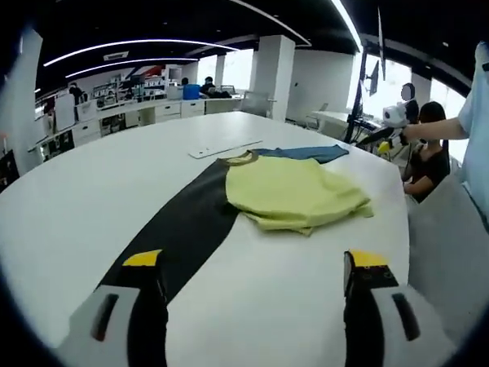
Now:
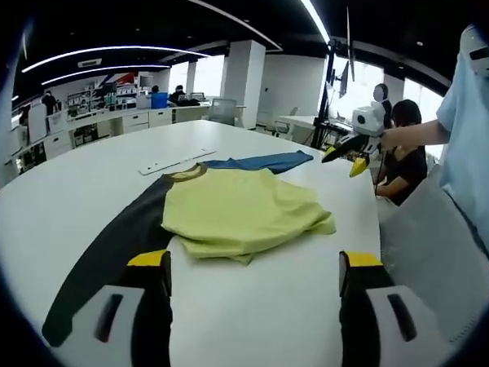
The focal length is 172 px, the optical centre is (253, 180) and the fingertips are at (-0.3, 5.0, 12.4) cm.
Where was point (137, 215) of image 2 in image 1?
[199, 193]
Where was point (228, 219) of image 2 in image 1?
[287, 199]
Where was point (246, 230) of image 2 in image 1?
[305, 208]
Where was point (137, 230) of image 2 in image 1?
[202, 206]
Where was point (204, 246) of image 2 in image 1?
[270, 220]
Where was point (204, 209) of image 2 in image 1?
[264, 189]
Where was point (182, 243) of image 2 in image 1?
[249, 217]
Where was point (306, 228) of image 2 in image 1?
[352, 209]
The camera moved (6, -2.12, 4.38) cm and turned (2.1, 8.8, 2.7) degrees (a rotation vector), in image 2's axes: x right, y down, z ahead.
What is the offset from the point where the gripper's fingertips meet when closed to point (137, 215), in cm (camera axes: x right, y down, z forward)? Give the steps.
In image 1: (199, 193)
Lens distortion: too large to triangulate
Depth by eye ≈ 25.5 cm
Right of the camera ≈ -21.0 cm
Down from the camera ≈ 6.4 cm
From the fingertips = (right, down, depth) - fingertips = (-21.0, 6.4, 25.5) - (-0.3, 5.0, 12.4) = (-20.7, 1.4, 13.1) cm
Between the fingers? no
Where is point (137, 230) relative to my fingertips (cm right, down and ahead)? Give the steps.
In image 1: (202, 206)
Lens distortion: too large to triangulate
Depth by eye ≈ 22.7 cm
Right of the camera ≈ -19.1 cm
Down from the camera ≈ 8.2 cm
From the fingertips = (right, down, depth) - fingertips = (-19.1, 8.2, 22.7) - (-0.3, 5.0, 12.4) = (-18.8, 3.2, 10.3) cm
Between the fingers? no
